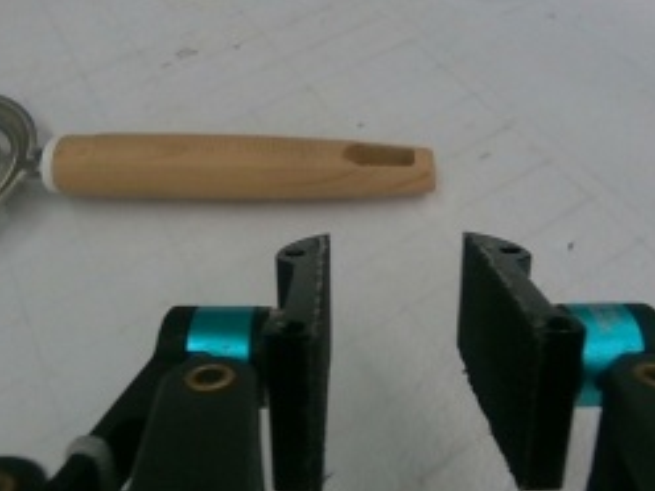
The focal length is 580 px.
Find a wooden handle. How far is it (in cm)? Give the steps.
Location: (106, 164)
Opposite edges: (40, 167), (431, 167)
Span in pixels = 431 - 40 = 391 px
Real span: about 12.0 cm
Distance = focal length * real span / span in pixels = 580 * 12.0 / 391 = 17.8 cm
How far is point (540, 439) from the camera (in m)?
0.07
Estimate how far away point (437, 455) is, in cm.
13.9
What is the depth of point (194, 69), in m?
0.23
